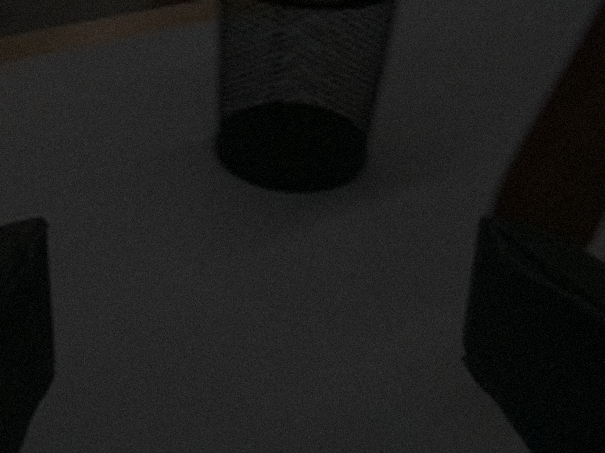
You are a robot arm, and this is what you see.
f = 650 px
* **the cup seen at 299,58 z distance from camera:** 28 centimeters
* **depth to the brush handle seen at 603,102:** 20 centimeters
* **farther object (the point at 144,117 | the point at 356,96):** The point at 144,117
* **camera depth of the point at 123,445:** 20 centimeters
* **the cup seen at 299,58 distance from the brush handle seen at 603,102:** 13 centimeters
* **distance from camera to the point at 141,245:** 28 centimeters
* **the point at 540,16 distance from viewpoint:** 56 centimeters
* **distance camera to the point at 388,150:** 37 centimeters
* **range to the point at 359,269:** 28 centimeters
